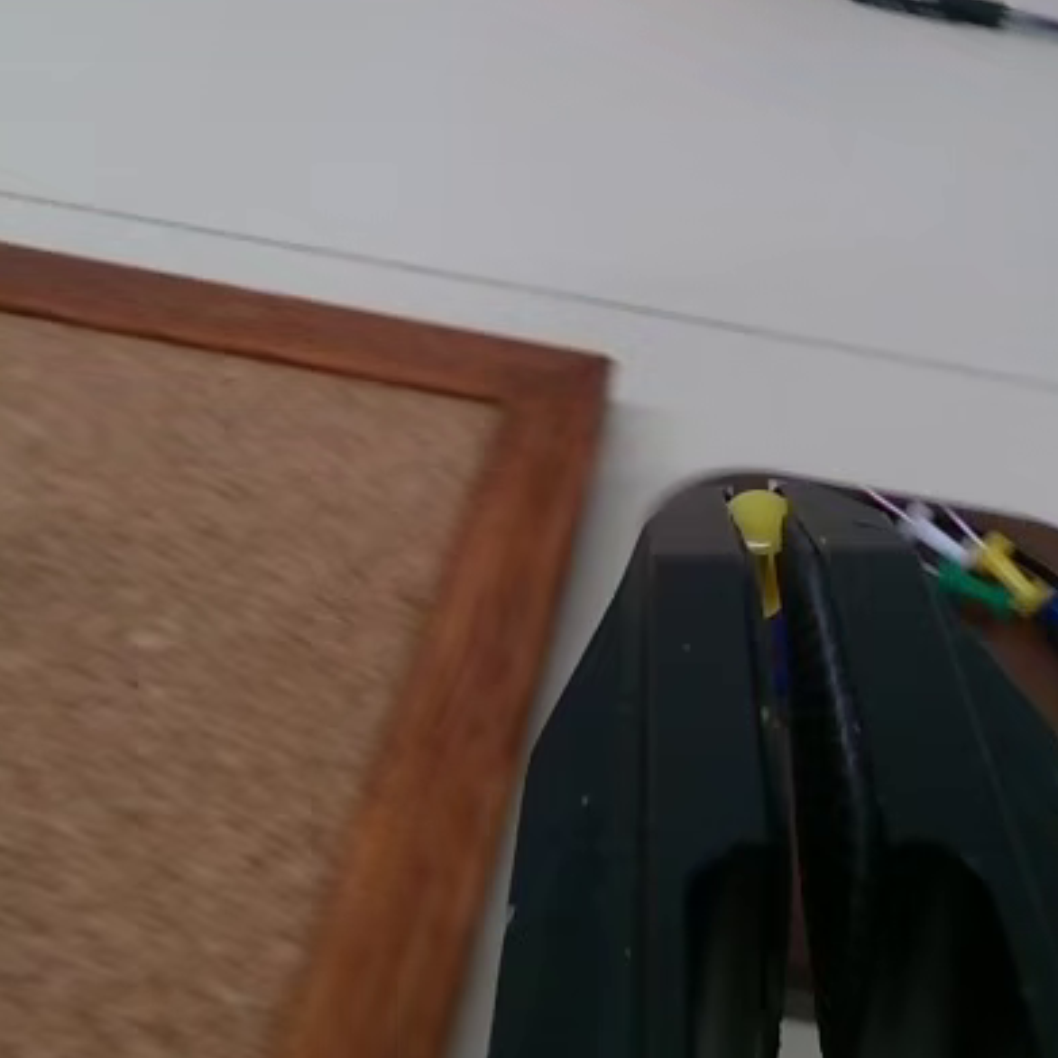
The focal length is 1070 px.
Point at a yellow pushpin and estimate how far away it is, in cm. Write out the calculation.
Pixel: (991, 558)
Opposite edges: (980, 544), (1041, 605)
Span in pixels = √((1041 - 980)² + (605 - 544)²) = 86 px
Real span ≈ 1.5 cm
Depth = focal length · real span / span in pixels = 1070 · 1.5 / 86 = 18.7 cm
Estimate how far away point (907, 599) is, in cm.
7.3
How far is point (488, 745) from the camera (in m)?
0.150
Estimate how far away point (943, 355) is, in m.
0.264
